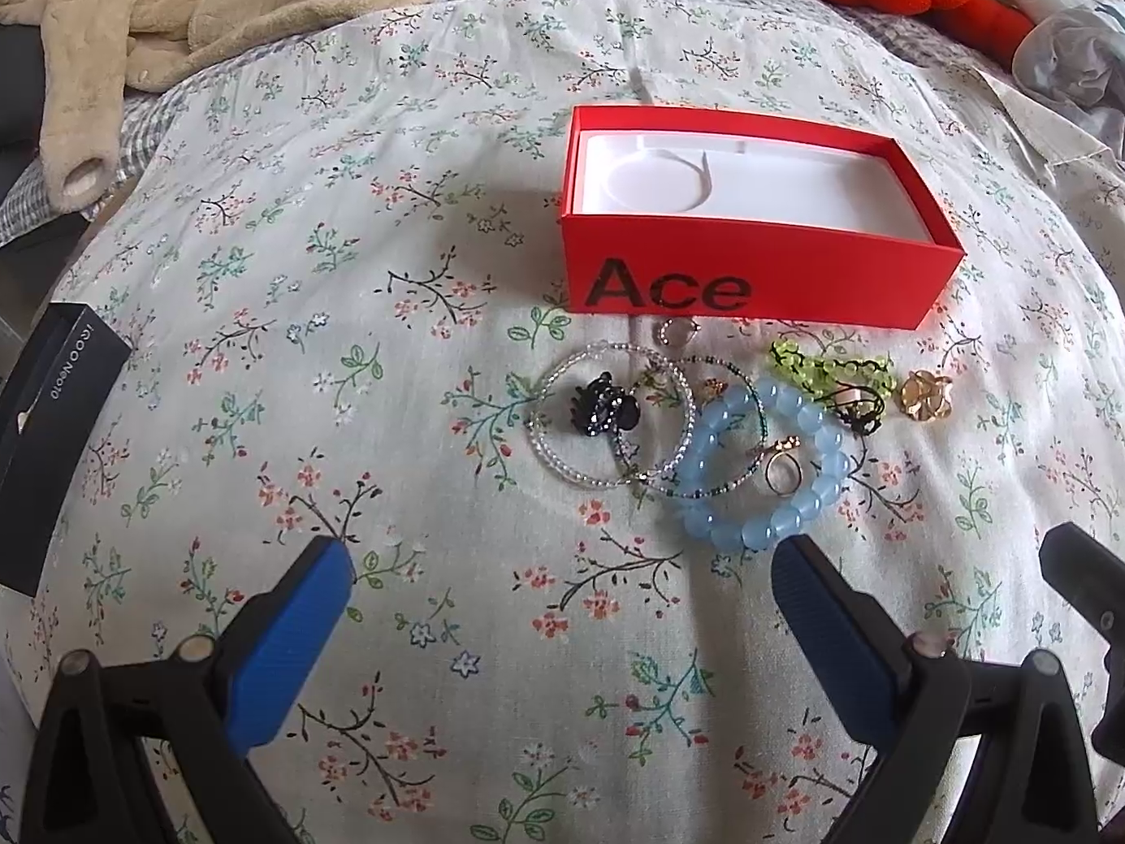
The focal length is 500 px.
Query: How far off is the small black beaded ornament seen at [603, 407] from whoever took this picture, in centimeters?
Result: 19 cm
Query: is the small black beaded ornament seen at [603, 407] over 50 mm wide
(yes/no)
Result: no
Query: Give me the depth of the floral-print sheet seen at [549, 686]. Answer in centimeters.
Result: 14 cm
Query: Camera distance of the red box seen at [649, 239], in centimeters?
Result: 18 cm
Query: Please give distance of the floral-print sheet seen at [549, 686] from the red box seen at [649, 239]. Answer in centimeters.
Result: 16 cm
